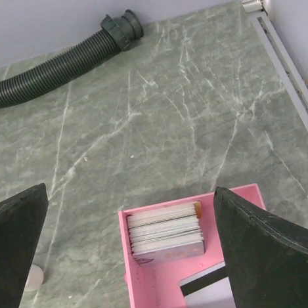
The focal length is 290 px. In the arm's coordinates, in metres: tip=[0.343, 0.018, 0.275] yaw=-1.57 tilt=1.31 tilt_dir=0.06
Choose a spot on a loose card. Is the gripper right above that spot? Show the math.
Loose card: pixel (208, 294)
Spot straight below the gripper: (170, 245)
Offset right in the picture ≈ 0.040 m
Offset up in the picture ≈ -0.054 m
Picture right, in the arm's axes = (cos(yaw), sin(yaw)) = (cos(-1.57), sin(-1.57)) = (0.001, -1.000)
Picture up, in the arm's axes = (-sin(yaw), cos(yaw)) = (1.000, 0.001)
Move = offset right · picture right + offset up · picture up = 0.040 · (0.001, -1.000) + (-0.054) · (1.000, 0.001) = (-0.054, -0.040) m
Target = tip + move = (0.343, 0.018) + (-0.054, -0.040) = (0.289, -0.022) m
Distance to move = √((-0.054)² + (-0.040)²) = 0.067 m
Lined up (within 0.02 m)? 0.067 ≥ 0.02, so no
